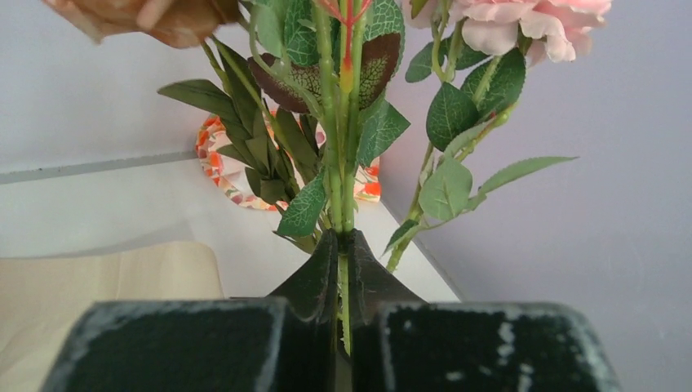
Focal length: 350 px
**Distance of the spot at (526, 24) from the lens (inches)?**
It's 6.3 inches away.

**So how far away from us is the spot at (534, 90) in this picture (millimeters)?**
It's about 466 millimeters away.

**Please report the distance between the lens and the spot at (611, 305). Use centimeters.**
Close to 44.6 centimeters.

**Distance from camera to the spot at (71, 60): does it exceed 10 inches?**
yes

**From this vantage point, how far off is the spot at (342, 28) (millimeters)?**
Approximately 115 millimeters.

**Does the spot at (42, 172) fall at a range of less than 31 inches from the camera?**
yes

